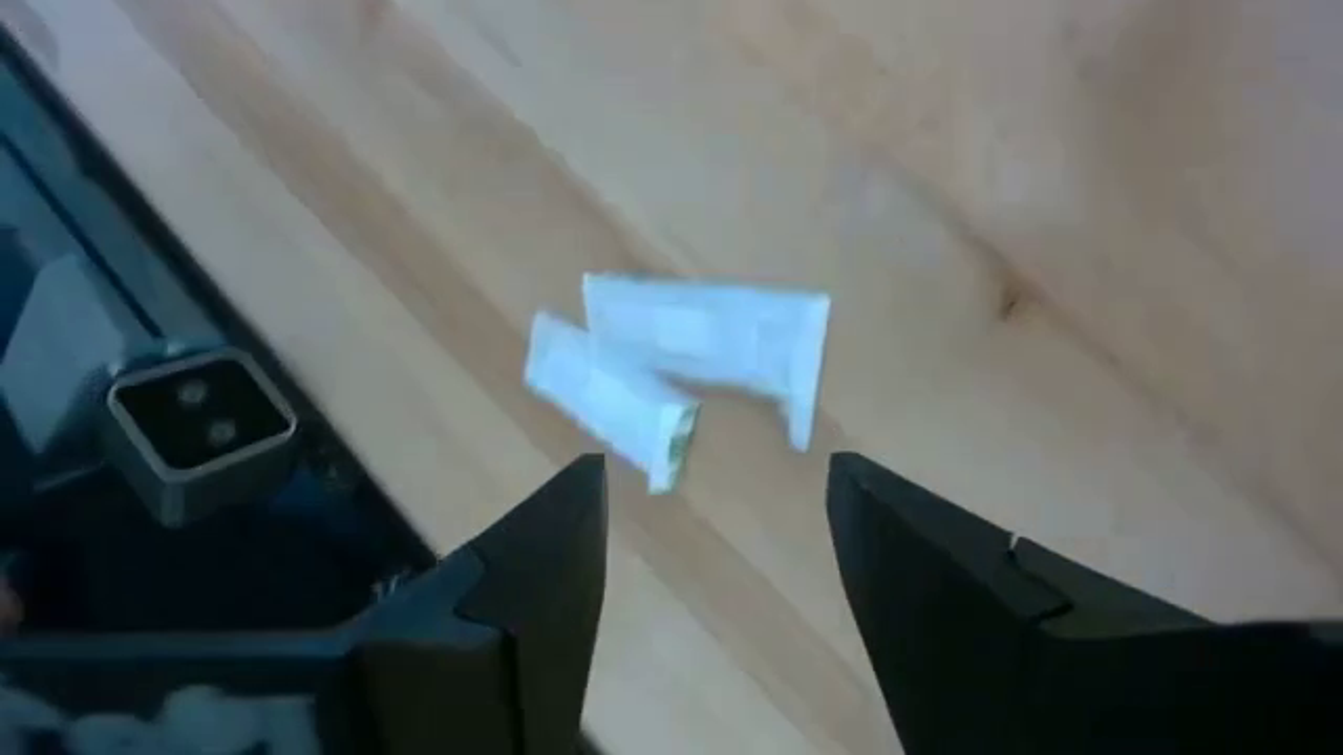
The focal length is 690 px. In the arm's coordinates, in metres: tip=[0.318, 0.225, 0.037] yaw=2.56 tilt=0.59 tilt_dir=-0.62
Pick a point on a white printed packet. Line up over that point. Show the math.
White printed packet: at (735, 336)
Where the gripper would land: (835, 408)
Gap right in the image ~ -0.023 m
Gap up in the image ~ 0.012 m
Image right, in the arm's axes = (cos(yaw), sin(yaw)) = (cos(2.56), sin(2.56)) = (-0.836, 0.549)
Image up, in the arm's axes = (-sin(yaw), cos(yaw)) = (-0.549, -0.836)
Move = gap right * image right + gap up * image up = -0.023 * (-0.836, 0.549) + 0.012 * (-0.549, -0.836) = (0.013, -0.023) m
Target = tip + move = (0.318, 0.225) + (0.013, -0.023) = (0.331, 0.202) m
Distance to move = sqrt(0.013**2 + (-0.023)**2) = 0.026 m
Already lined up (within 0.02 m)? 0.026 >= 0.02, so no
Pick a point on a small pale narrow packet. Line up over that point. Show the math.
Small pale narrow packet: at (613, 395)
Where the gripper would land: (835, 408)
Gap right in the image ~ -0.056 m
Gap up in the image ~ -0.008 m
Image right, in the arm's axes = (cos(yaw), sin(yaw)) = (cos(2.56), sin(2.56)) = (-0.836, 0.549)
Image up, in the arm's axes = (-sin(yaw), cos(yaw)) = (-0.549, -0.836)
Move = gap right * image right + gap up * image up = -0.056 * (-0.836, 0.549) + (-0.008) * (-0.549, -0.836) = (0.051, -0.024) m
Target = tip + move = (0.318, 0.225) + (0.051, -0.024) = (0.369, 0.201) m
Distance to move = sqrt(0.051**2 + (-0.024)**2) = 0.056 m
Already lined up (within 0.02 m)? 0.056 >= 0.02, so no
